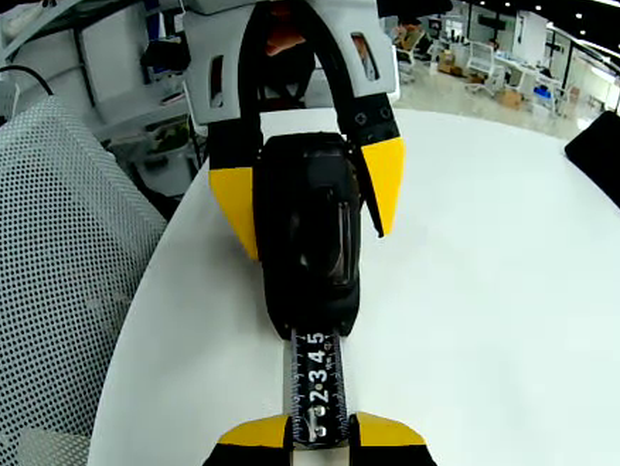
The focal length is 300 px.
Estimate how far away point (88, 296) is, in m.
0.166
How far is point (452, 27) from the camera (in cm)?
325.4
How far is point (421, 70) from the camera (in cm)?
326.4
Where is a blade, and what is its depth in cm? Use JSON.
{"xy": [319, 383], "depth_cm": 12.8}
